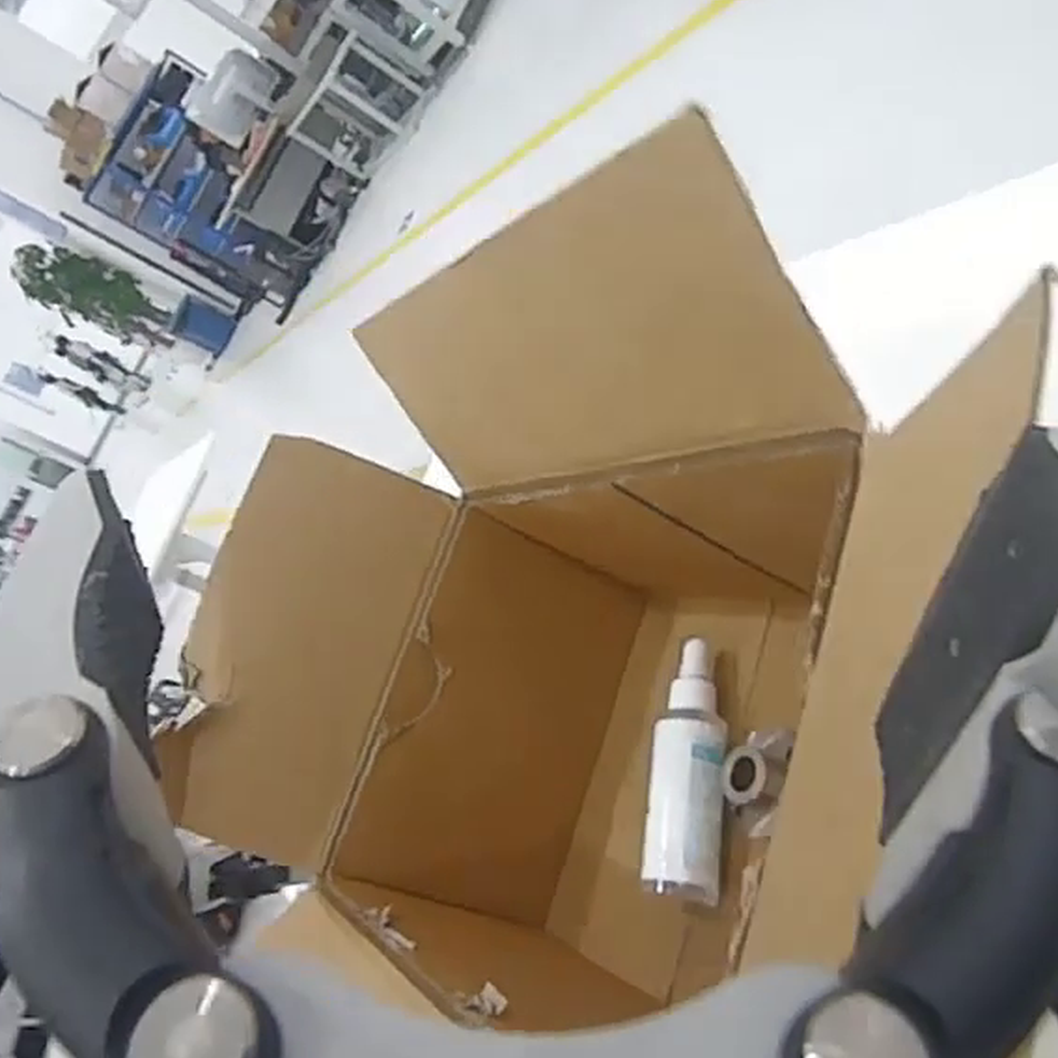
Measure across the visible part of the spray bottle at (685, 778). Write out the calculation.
True size ≈ 13.9 cm
Edge pixels: (679, 900), (693, 638)
Size in pixels = √((693 - 679)² + (900 - 638)²) = 262 px
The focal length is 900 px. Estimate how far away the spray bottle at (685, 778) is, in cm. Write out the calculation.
Distance from the camera = focal length · true size / size in pixels = 900 · 13.9 / 262 = 47.7 cm
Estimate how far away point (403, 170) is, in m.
4.89
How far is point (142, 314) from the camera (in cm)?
697.7
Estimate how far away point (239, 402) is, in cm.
563.5
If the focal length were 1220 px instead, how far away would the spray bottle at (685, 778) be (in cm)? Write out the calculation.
Distance from the camera = focal length · true size / size in pixels = 1220 · 13.9 / 262 = 64.7 cm
